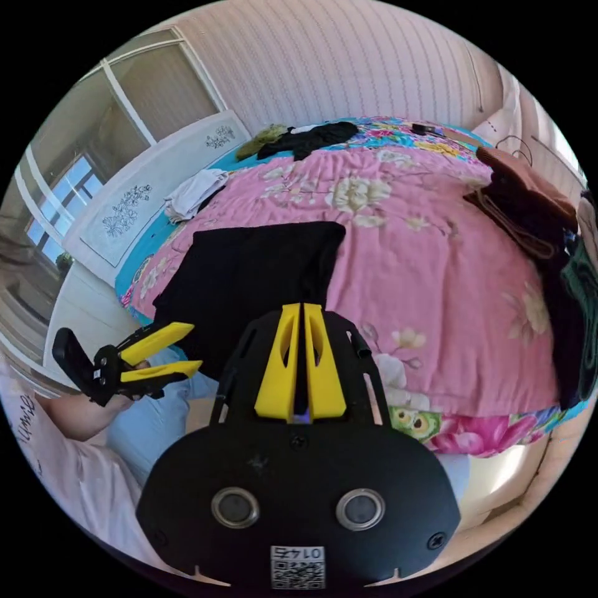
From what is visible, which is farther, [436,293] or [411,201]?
[411,201]

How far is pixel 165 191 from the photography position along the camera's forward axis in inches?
33.66

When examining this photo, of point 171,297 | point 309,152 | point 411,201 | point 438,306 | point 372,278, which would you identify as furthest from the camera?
point 309,152

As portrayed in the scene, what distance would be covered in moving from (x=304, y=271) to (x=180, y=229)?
0.674 m

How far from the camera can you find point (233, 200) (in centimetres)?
53.5

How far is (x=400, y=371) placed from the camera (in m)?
0.177

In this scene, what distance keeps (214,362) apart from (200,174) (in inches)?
30.66

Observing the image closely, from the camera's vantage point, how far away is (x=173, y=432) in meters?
0.255

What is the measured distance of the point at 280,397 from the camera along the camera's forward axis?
0.063 m

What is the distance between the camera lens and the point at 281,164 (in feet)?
1.915

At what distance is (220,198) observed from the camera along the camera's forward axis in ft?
1.923

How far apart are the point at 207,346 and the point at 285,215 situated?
342mm

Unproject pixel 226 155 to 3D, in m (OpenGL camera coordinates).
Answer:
(-0.671, 1.348, -1.149)

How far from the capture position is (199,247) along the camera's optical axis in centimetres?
39.9

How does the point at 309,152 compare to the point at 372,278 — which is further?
the point at 309,152

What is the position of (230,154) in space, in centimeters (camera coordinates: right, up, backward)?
(-62.2, 132.2, -112.8)

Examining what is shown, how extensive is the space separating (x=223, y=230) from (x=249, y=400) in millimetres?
433

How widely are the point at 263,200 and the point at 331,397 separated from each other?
0.551 metres

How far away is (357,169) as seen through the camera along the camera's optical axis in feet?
1.337

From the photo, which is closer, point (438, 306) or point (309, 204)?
point (438, 306)

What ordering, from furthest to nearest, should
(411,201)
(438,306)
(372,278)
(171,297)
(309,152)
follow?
(309,152)
(171,297)
(411,201)
(372,278)
(438,306)

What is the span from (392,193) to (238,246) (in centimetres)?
36.8

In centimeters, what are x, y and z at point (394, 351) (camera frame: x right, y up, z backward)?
(11.2, -5.5, -18.7)
